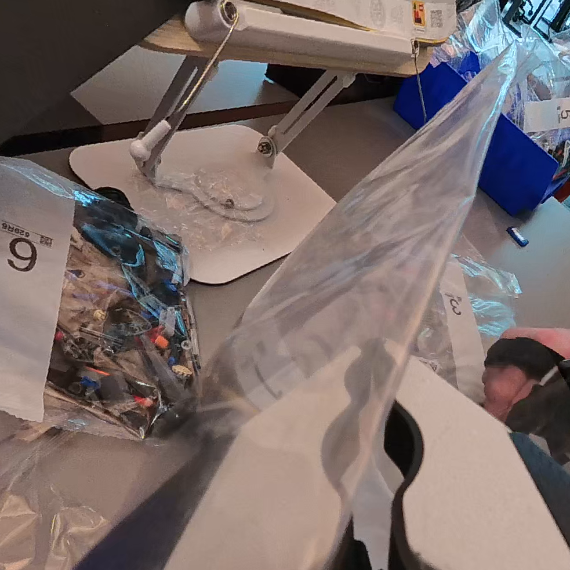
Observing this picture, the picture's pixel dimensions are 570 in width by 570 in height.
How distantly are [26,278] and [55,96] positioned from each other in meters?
0.092

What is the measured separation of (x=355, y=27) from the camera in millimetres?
391

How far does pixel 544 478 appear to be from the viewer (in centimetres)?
7.1

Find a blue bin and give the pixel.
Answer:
(500,156)

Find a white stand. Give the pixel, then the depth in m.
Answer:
(204, 210), 0.467 m

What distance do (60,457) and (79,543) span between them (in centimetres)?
5.1

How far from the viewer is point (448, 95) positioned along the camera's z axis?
742 millimetres

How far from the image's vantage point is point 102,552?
0.070m

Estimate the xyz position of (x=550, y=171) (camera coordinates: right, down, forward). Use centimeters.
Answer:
(38.8, -15.8, 67.0)

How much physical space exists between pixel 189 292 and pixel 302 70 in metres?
0.416

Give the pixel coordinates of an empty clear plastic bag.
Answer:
[391,222]

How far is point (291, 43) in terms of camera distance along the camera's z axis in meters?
0.347

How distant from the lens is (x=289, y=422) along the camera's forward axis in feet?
0.314

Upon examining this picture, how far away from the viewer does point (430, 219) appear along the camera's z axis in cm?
9.4

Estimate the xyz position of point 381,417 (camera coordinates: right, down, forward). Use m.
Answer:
(0.021, 0.029, 0.094)

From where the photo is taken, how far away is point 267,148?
54.3 cm
